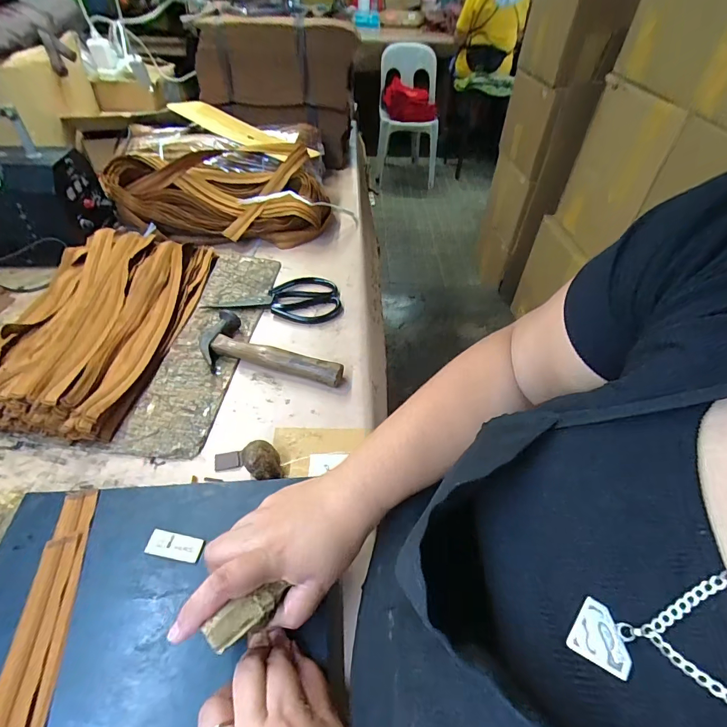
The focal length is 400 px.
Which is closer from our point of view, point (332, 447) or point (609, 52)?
point (332, 447)

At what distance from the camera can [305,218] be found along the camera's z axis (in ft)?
2.338

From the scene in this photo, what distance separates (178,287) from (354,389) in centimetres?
32.1

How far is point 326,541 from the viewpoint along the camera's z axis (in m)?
0.307

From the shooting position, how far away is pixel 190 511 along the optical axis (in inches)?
15.20

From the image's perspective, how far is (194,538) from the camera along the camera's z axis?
36.8 cm

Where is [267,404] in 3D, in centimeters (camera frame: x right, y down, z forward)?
(-12.1, 5.2, 50.2)

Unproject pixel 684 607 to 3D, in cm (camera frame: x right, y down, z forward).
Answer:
(11.2, 8.5, 13.9)

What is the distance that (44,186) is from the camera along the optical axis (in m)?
0.577

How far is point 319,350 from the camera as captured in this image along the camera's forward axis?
1.856 ft

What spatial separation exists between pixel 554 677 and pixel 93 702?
33.3 centimetres

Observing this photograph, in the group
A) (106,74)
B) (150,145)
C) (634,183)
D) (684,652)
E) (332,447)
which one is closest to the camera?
(684,652)

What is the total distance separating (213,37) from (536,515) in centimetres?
97.8

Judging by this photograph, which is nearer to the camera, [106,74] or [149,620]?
[149,620]

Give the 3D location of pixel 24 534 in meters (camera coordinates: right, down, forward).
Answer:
(-0.310, 0.156, 0.365)

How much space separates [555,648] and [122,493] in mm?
398

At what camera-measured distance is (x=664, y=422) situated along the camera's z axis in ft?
0.560

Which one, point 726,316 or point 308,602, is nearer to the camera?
point 726,316

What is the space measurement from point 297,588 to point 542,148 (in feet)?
6.230

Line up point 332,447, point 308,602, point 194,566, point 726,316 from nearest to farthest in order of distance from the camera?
1. point 726,316
2. point 308,602
3. point 194,566
4. point 332,447

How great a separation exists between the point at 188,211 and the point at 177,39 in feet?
6.642

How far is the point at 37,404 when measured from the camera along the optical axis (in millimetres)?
425

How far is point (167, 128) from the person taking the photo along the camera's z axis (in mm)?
828
